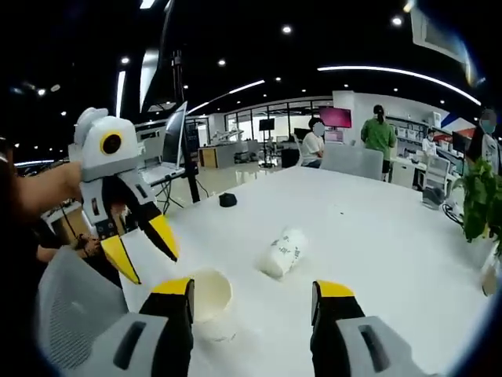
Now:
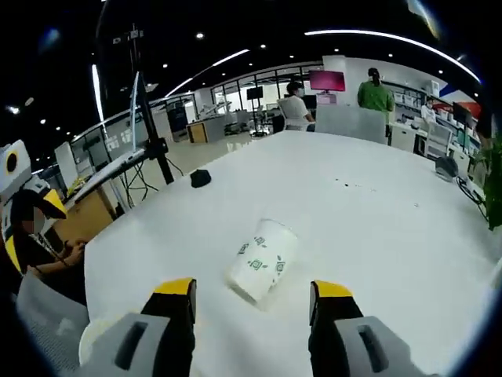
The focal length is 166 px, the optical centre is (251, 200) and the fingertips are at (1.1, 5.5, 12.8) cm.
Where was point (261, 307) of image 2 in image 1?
[283, 280]
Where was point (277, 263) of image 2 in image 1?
[295, 251]
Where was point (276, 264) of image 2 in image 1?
[295, 251]
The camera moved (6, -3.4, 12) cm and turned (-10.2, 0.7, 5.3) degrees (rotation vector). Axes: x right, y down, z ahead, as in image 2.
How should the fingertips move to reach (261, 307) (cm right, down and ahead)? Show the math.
In image 1: (283, 280)
Lens distortion: significant, but it mostly cancels in the depth
Corrected for the turn = (283, 280) rotated by (10.2, -0.7, -5.3) degrees = (284, 243)
Shift in y = 243 - 307 = -64 px
Pixels from centre = 243 - 200 = 43 px
Depth = (focal length * move down - pixels from centre * move ahead) / shift = (166 * (-3.4) - 43 * 12) / (-64) = (-564.4 - 516) / (-64) = -1080.4 / (-64) = 16.9 cm
Right of the camera: about 1.2 cm
Down from the camera: about 12.9 cm
Offset = (right, down, depth) - fingertips = (1.2, 12.9, 16.9) - (1.1, 5.5, 12.8) = (0.1, 7.4, 4.1) cm
Between the fingers? no
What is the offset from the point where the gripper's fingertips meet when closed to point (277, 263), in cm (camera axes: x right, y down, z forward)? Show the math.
In image 1: (295, 251)
Lens distortion: small
Corrected for the turn = (295, 251) rotated by (10.2, -0.7, -5.3) degrees = (294, 216)
Shift in y = 216 - 263 = -47 px
Pixels from centre = 216 - 200 = 16 px
Depth = (focal length * move down - pixels from centre * move ahead) / shift = (166 * (-3.4) - 16 * 12) / (-47) = (-564.4 - 192) / (-47) = -756.4 / (-47) = 16.1 cm
Right of the camera: about 2.7 cm
Down from the camera: about 6.6 cm
Offset = (right, down, depth) - fingertips = (2.7, 6.6, 16.1) - (1.1, 5.5, 12.8) = (1.6, 1.1, 3.3) cm
Between the fingers? no
